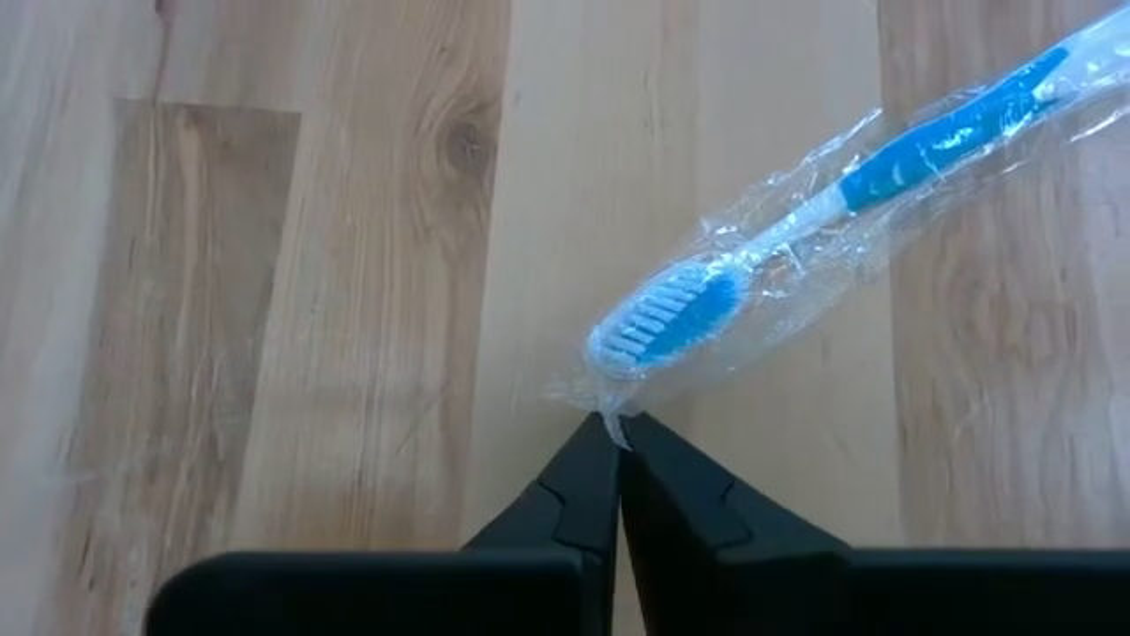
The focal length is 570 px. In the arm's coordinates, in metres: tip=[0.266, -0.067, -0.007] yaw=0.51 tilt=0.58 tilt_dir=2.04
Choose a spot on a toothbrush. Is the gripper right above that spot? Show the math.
Toothbrush: at (680, 310)
Spot straight below the gripper: (617, 425)
Error right in the picture: about 0.013 m
Error up in the picture: about 0.023 m
Picture right, in the arm's axes = (cos(yaw), sin(yaw)) = (cos(0.51), sin(0.51)) = (0.873, 0.488)
Picture up, in the arm's axes = (-sin(yaw), cos(yaw)) = (-0.488, 0.873)
Move = error right * picture right + error up * picture up = 0.013 * (0.873, 0.488) + 0.023 * (-0.488, 0.873) = (0.000, 0.026) m
New position = tip + move = (0.266, -0.067) + (0.000, 0.026) = (0.266, -0.041) m
Distance to move = sqrt(0.000^2 + 0.026^2) = 0.026 m
Lined up (within 0.02 m)? 0.026 >= 0.02, so no
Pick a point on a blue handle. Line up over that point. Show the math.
Blue handle: at (931, 147)
Spot straight below the gripper: (617, 425)
Error right in the picture: about 0.074 m
Error up in the picture: about 0.063 m
Picture right, in the arm's axes = (cos(yaw), sin(yaw)) = (cos(0.51), sin(0.51)) = (0.873, 0.488)
Picture up, in the arm's axes = (-sin(yaw), cos(yaw)) = (-0.488, 0.873)
Move = error right * picture right + error up * picture up = 0.074 * (0.873, 0.488) + 0.063 * (-0.488, 0.873) = (0.034, 0.091) m
New position = tip + move = (0.266, -0.067) + (0.034, 0.091) = (0.300, 0.024) m
Distance to move = sqrt(0.034^2 + 0.091^2) = 0.097 m
Lined up to begin with (within 0.02 m)? 0.097 >= 0.02, so no
